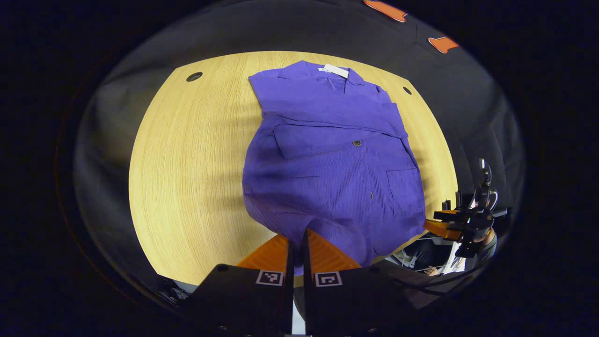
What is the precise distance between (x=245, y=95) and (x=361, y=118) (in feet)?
0.955

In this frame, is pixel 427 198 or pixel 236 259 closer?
pixel 236 259

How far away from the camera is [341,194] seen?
0.878 ft

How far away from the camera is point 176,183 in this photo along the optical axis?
0.223 metres

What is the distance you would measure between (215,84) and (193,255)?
1.539 ft

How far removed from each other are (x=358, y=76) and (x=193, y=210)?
0.619 m

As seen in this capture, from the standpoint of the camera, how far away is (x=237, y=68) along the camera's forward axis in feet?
1.037

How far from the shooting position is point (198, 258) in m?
0.198

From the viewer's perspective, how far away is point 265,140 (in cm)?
27.4

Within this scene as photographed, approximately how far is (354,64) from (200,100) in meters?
0.573

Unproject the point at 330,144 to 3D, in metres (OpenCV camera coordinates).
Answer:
(0.062, -0.062, 0.290)

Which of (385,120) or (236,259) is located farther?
(385,120)

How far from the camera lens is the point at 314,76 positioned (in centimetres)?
35.9

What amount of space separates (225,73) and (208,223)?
445 millimetres

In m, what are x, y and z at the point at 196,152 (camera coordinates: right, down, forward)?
(-0.206, -0.045, 0.248)

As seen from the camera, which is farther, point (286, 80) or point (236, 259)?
point (286, 80)

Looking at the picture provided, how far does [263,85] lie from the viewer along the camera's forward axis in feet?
1.021

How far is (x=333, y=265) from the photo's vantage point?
0.248ft

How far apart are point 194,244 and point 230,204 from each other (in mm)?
129

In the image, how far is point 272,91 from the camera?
315 mm

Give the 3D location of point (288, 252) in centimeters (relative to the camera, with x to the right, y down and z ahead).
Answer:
(-0.8, 6.5, 9.4)
